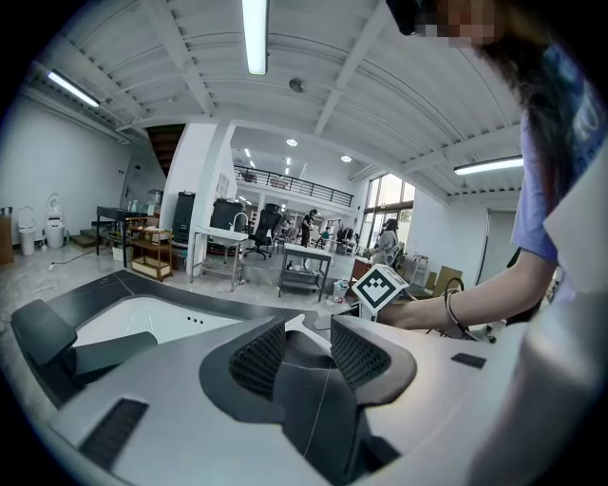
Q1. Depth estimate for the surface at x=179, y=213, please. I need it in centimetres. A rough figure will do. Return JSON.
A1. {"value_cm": 202}

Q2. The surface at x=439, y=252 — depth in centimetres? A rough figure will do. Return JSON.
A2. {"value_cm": 307}

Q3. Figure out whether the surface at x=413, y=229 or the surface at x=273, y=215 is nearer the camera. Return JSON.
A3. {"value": "surface at x=273, y=215"}

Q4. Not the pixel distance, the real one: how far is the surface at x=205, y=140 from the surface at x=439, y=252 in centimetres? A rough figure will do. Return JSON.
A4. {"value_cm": 627}

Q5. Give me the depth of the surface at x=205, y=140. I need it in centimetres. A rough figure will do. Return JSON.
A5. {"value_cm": 229}

